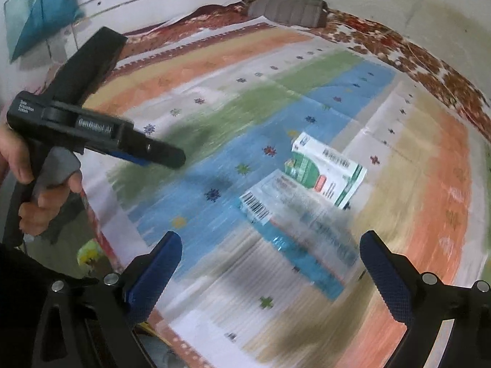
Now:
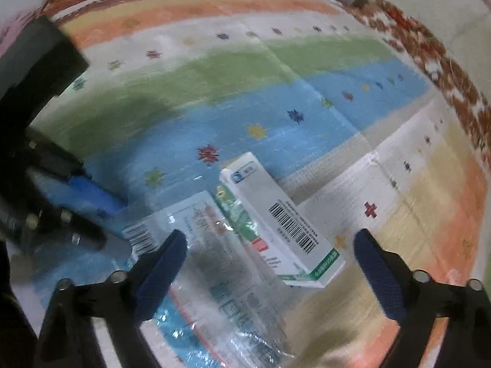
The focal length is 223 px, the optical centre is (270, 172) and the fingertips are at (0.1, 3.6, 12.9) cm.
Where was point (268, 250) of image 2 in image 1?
[326, 182]
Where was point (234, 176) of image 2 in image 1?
[301, 142]
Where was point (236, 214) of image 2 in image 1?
[303, 170]
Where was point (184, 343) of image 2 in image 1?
[297, 255]
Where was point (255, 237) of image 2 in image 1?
[317, 179]
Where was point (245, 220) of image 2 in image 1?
[310, 168]
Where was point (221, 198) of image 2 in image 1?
[290, 166]
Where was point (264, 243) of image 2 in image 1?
[324, 178]
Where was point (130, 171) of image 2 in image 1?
[225, 168]
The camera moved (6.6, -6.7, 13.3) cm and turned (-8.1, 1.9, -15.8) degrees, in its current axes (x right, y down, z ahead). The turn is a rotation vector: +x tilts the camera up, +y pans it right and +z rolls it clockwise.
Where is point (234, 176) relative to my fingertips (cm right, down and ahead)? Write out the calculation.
In image 1: (301, 142)
Lens distortion: small
Corrected for the turn = (301, 142) rotated by (8.1, -1.9, 15.8) degrees = (306, 119)
Shift in x = 306 - 234 = 72 px
Pixels from centre = 306 - 270 = 36 px
Depth = (focal length × move right - pixels from centre × move ahead) / shift = (223 × 6.6 - 36 × 13.3) / 72 = (1471.8 - 478.8) / 72 = 993 / 72 = 13.8 cm
Right of the camera = (x - centre x) × depth / focal length = (234 - 270) × 13.8 / 223 = -2.2 cm
Down from the camera = (y - centre y) × depth / focal length = (176 - 172) × 13.8 / 223 = 0.2 cm
From the fingertips = (right, down, depth) - fingertips = (-2.2, 0.2, 13.8) - (0.1, 3.6, 12.9) = (-2.3, -3.4, 0.9) cm
Would the fingertips close on that exact spot? no
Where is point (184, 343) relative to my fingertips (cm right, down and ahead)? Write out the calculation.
In image 1: (297, 255)
Lens distortion: too large to triangulate
Depth ≈ 12.4 cm
Right of the camera ≈ -6.6 cm
Down from the camera ≈ 13.2 cm
From the fingertips = (right, down, depth) - fingertips = (-6.6, 13.2, 12.4) - (0.1, 3.6, 12.9) = (-6.7, 9.6, -0.5) cm
Would the fingertips close on that exact spot? no
